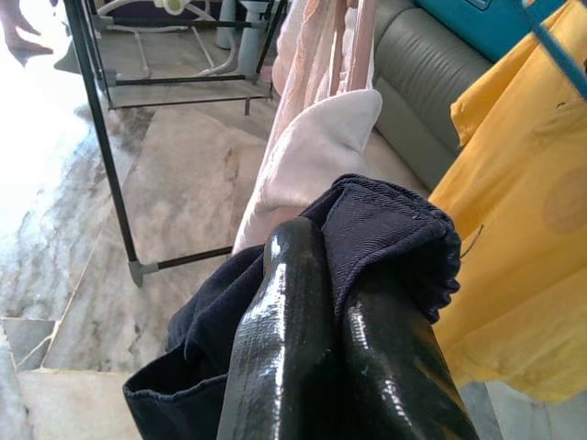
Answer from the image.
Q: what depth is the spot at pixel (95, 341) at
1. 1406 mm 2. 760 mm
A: 2
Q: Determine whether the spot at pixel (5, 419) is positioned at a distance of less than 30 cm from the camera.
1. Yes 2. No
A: 2
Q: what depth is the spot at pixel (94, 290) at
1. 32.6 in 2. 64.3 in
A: 1
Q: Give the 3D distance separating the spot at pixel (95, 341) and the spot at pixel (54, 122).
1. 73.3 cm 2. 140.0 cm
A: 1
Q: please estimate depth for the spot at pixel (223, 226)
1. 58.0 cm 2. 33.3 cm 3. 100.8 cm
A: 3
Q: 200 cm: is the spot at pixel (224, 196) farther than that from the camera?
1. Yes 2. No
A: 2
